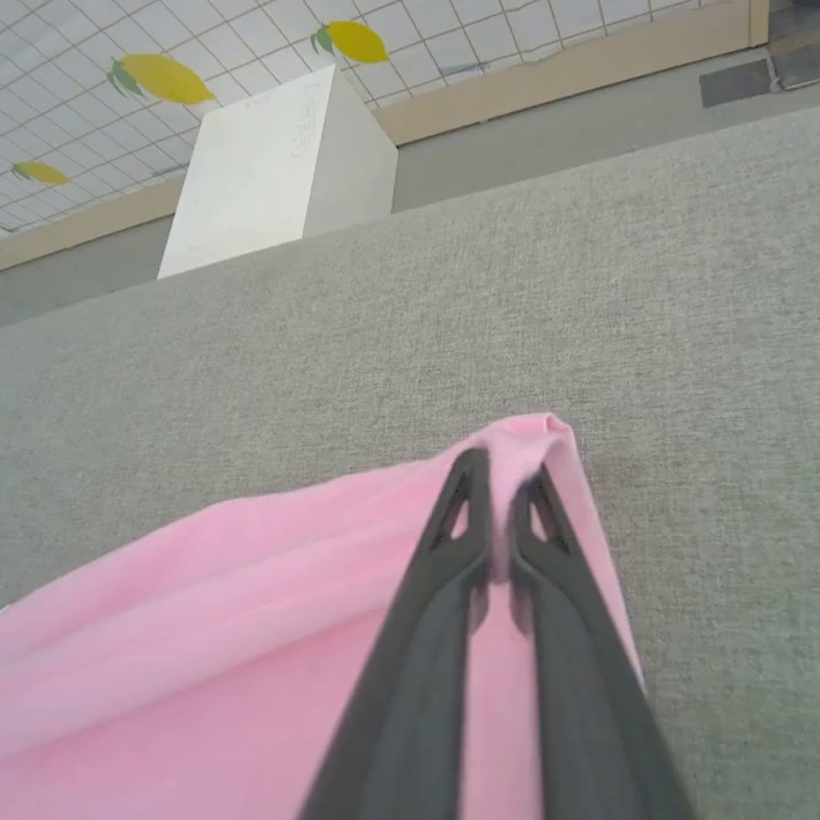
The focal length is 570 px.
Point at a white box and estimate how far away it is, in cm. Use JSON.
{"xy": [290, 177], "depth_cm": 63.3}
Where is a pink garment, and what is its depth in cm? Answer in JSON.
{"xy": [132, 706], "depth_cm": 17.9}
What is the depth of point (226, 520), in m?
0.194
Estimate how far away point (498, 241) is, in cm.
21.6
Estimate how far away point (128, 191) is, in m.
0.902
